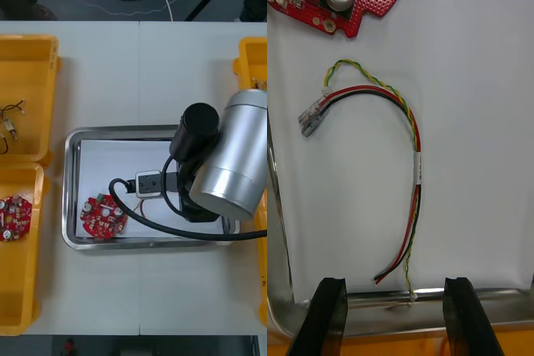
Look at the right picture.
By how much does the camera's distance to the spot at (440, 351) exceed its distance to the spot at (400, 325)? Roughly 1.6 inches
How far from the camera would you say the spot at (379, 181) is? Roughly 6.2 inches
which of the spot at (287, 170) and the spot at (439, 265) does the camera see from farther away The spot at (439, 265)
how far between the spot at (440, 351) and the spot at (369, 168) Roughly 8.1 inches
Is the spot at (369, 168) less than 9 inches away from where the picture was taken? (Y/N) Y
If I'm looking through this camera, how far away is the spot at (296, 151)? Roughly 5.7 inches
